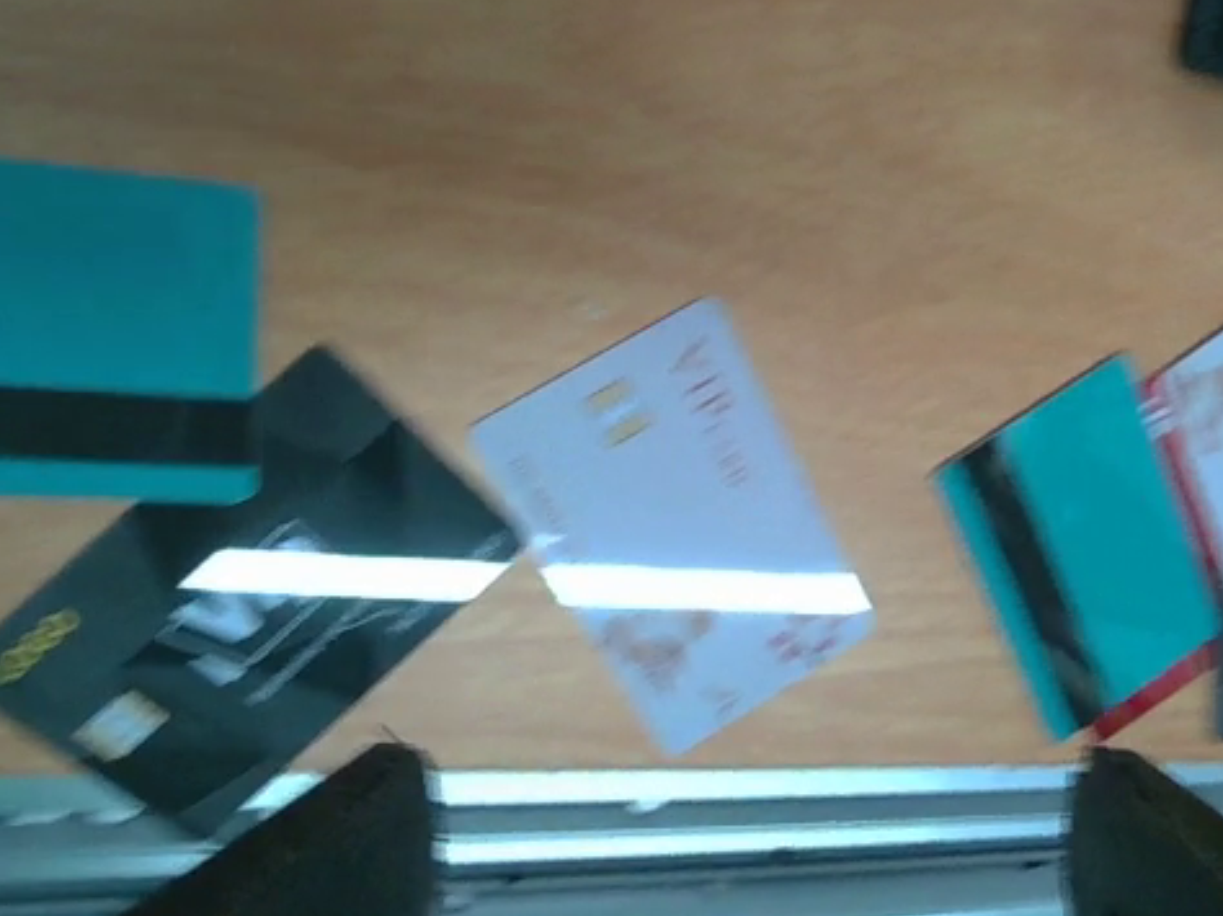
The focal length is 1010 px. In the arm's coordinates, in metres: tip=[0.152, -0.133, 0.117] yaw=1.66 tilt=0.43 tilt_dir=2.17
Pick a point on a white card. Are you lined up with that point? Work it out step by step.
White card: at (654, 486)
Going straight down, the gripper lands at: (547, 490)
Error right in the picture ~ 0.021 m
Error up in the picture ~ -0.002 m
Picture right, in the arm's axes = (cos(yaw), sin(yaw)) = (cos(1.66), sin(1.66)) = (-0.089, 0.996)
Picture up, in the arm's axes = (-sin(yaw), cos(yaw)) = (-0.996, -0.089)
Move = error right * picture right + error up * picture up = 0.021 * (-0.089, 0.996) + (-0.002) * (-0.996, -0.089) = (0.000, 0.021) m
New position = tip + move = (0.152, -0.133) + (0.000, 0.021) = (0.152, -0.112) m
Length of the move = sqrt(0.000**2 + 0.021**2) = 0.021 m
Lined up (within 0.02 m)? 0.021 >= 0.02, so no
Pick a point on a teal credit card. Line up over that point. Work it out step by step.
Teal credit card: at (91, 292)
Going straight down, the gripper lands at: (547, 490)
Error right in the picture ~ -0.072 m
Error up in the picture ~ 0.040 m
Picture right, in the arm's axes = (cos(yaw), sin(yaw)) = (cos(1.66), sin(1.66)) = (-0.089, 0.996)
Picture up, in the arm's axes = (-sin(yaw), cos(yaw)) = (-0.996, -0.089)
Move = error right * picture right + error up * picture up = -0.072 * (-0.089, 0.996) + 0.040 * (-0.996, -0.089) = (-0.033, -0.075) m
New position = tip + move = (0.152, -0.133) + (-0.033, -0.075) = (0.119, -0.208) m
Length of the move = sqrt((-0.033)**2 + (-0.075)**2) = 0.082 m
Lined up before moving (within 0.02 m)? 0.082 >= 0.02, so no
